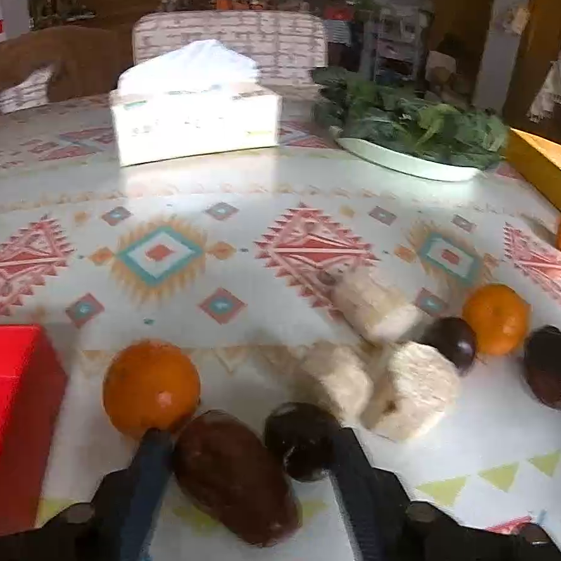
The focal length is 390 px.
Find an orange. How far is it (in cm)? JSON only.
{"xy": [151, 387], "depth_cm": 11.9}
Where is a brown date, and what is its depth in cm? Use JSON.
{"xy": [237, 479], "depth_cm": 10.7}
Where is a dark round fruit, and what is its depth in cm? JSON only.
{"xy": [303, 438], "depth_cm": 11.9}
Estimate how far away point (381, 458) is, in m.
0.140
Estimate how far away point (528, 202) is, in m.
0.309
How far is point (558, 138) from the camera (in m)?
1.142
